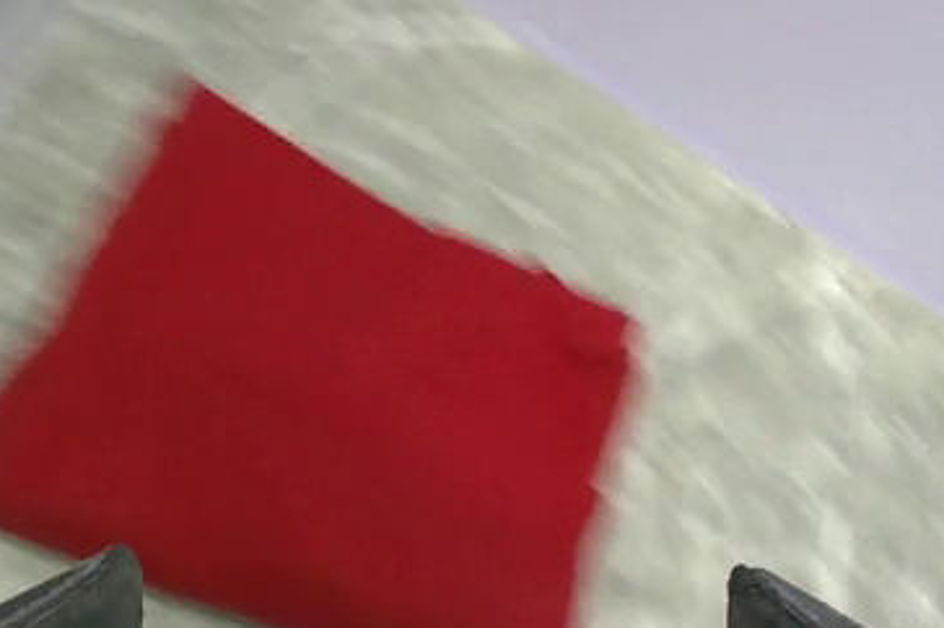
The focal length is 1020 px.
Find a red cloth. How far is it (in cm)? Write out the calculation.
Position in the image: (338, 416)
Edge pixels: (71, 299), (595, 490)
Apparent size = √((595 − 71)² + (490 − 299)²) = 558 px
Physical size ≈ 23.6 cm
Depth = focal length × physical size / apparent size = 1020 × 23.6 / 558 = 43.1 cm
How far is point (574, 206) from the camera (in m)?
0.55
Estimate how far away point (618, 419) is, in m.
0.49
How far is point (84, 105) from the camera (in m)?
0.45
